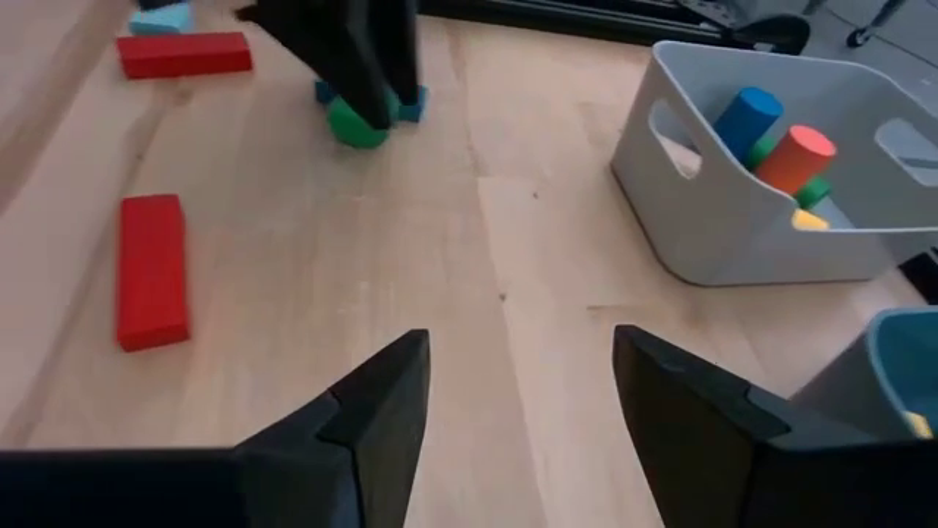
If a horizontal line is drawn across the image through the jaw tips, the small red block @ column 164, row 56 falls above it.
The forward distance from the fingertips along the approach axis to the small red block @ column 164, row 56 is 222 mm.
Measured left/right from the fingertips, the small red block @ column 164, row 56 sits 201 mm left.
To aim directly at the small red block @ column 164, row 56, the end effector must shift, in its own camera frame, up.
